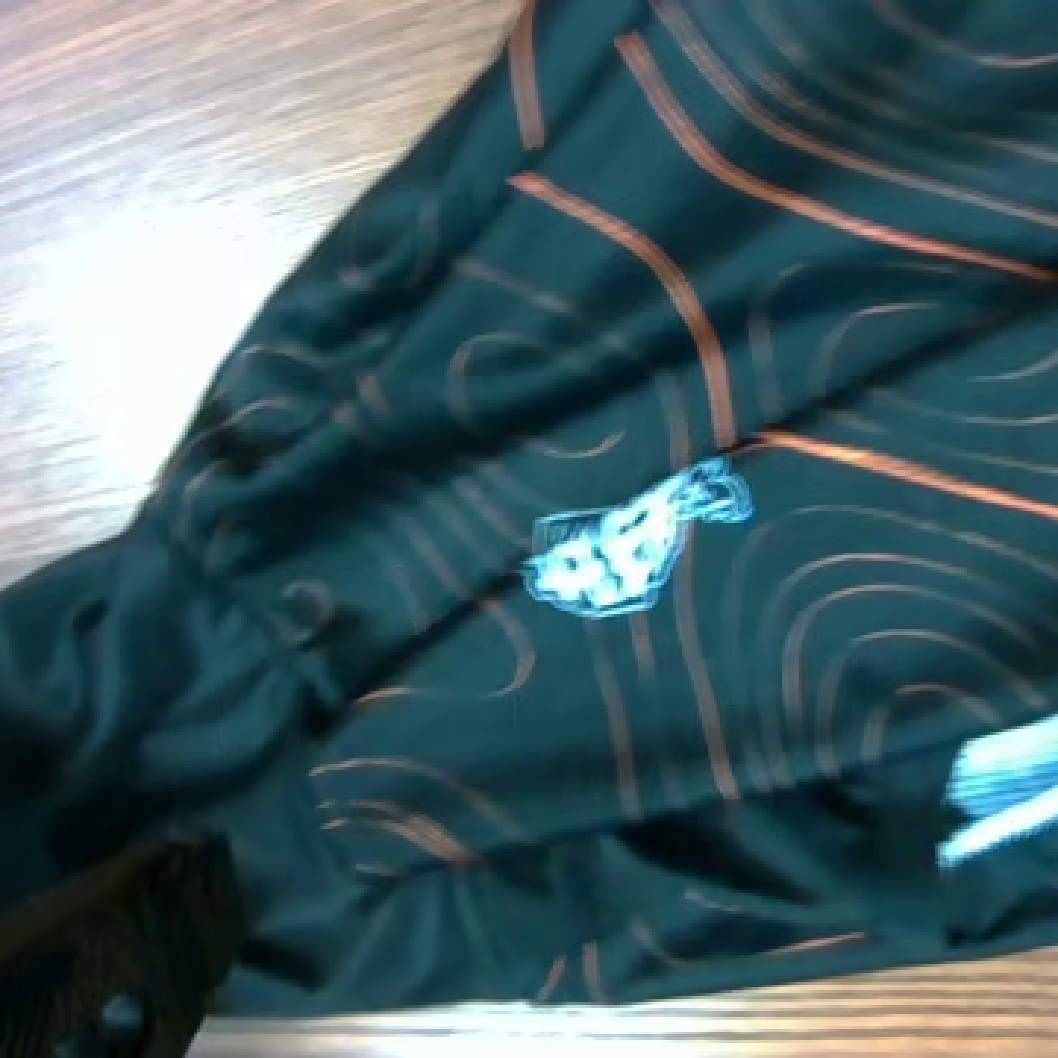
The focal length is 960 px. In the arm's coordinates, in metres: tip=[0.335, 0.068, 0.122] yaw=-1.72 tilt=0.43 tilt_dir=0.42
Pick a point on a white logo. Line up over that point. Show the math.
White logo: pixel (598, 571)
Spot straight below the gripper: (813, 635)
Gap right in the image ≈ -0.054 m
Gap up in the image ≈ 0.013 m
Image right, in the arm's axes = (cos(yaw), sin(yaw)) = (cos(-1.72), sin(-1.72)) = (-0.149, -0.989)
Image up, in the arm's axes = (-sin(yaw), cos(yaw)) = (0.989, -0.149)
Move = gap right * image right + gap up * image up = -0.054 * (-0.149, -0.989) + 0.013 * (0.989, -0.149) = (0.021, 0.051) m
New position = tip + move = (0.335, 0.068) + (0.021, 0.051) = (0.356, 0.119) m
Distance to move = sqrt(0.021^2 + 0.051^2) = 0.055 m
Lined up before the move (within 0.02 m)? 0.055 >= 0.02, so no
